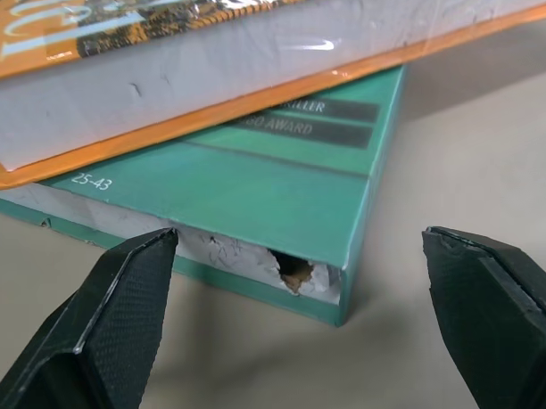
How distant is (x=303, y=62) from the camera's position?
0.396 feet

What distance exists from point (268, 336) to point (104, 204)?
6.7 cm

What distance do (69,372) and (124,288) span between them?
18mm

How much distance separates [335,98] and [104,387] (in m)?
0.112

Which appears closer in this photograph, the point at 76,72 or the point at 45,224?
the point at 76,72

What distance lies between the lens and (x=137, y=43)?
3.86 inches

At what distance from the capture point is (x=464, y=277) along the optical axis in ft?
0.261

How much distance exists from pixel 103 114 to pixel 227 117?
3.8cm

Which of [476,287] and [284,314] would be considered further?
[284,314]

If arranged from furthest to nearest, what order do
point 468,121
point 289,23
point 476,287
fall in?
1. point 468,121
2. point 289,23
3. point 476,287

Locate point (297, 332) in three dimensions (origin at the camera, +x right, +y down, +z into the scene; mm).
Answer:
(8, 40, 109)

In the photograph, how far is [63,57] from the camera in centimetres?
9.0

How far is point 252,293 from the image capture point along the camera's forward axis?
0.115 metres

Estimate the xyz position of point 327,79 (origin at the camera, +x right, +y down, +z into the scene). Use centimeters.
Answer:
(2.0, -4.5, 12.6)

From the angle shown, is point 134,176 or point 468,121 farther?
point 468,121

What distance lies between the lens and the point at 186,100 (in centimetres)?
11.4

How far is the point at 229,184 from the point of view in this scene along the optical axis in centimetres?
10.3

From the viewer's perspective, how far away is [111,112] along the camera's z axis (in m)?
0.107

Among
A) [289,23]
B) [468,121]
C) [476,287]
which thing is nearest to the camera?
[476,287]

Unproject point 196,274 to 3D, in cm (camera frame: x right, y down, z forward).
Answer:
(-2.6, 2.4, 12.1)

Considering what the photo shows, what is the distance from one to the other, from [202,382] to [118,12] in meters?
0.113

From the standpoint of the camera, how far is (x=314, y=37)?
0.380 feet
